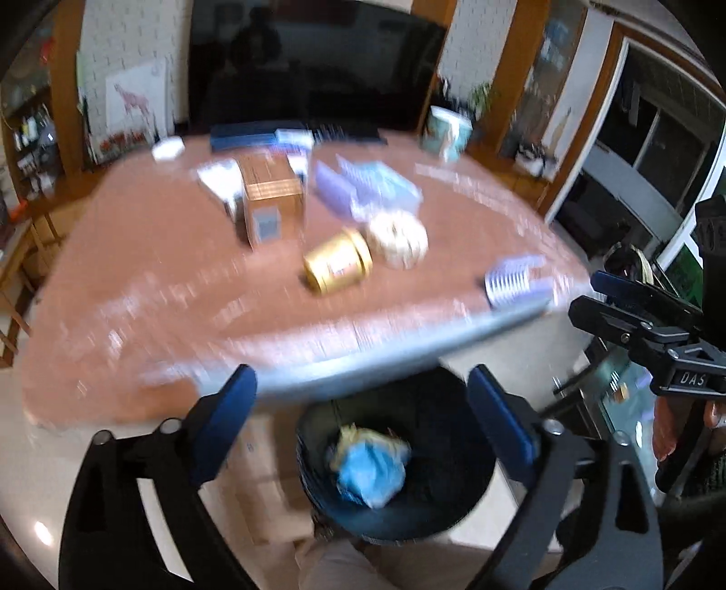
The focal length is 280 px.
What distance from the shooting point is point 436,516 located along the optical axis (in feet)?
0.822

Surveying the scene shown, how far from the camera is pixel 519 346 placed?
1206mm

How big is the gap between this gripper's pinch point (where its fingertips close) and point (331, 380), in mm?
28

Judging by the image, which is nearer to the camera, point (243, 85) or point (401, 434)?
point (401, 434)

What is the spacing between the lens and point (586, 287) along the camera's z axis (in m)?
0.300

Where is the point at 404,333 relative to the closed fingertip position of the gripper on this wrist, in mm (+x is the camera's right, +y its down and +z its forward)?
(32, -8, 69)

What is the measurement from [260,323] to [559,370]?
151.7cm

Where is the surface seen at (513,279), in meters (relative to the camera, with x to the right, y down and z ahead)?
(0.154, -0.017, 0.251)

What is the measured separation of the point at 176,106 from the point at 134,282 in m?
1.596

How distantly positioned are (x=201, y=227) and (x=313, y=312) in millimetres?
148

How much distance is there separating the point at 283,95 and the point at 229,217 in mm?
950

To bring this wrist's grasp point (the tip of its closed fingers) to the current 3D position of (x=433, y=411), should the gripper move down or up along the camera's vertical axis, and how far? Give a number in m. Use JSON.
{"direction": "down", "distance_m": 0.134}

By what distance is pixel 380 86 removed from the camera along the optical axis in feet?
3.089

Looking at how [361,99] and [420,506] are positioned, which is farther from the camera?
[361,99]

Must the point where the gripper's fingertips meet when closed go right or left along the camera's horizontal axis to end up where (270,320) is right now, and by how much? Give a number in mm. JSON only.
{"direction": "left", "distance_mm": 62}

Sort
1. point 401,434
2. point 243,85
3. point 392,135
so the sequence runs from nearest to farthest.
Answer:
1. point 401,434
2. point 392,135
3. point 243,85

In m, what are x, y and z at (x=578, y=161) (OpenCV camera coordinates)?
(1.864, -1.159, 1.625)

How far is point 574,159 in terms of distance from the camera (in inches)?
64.46

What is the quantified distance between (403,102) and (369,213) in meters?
1.117

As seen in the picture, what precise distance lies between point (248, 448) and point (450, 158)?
656 millimetres

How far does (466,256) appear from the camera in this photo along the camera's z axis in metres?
0.276

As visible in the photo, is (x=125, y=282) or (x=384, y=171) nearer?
(x=125, y=282)

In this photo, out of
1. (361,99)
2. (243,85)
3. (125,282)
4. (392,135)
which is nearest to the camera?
(125,282)

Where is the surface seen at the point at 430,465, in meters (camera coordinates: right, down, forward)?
(0.111, 0.268, 0.375)

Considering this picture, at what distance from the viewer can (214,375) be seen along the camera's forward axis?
0.150 m

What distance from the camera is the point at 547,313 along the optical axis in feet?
0.778

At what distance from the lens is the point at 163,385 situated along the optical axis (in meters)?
0.139
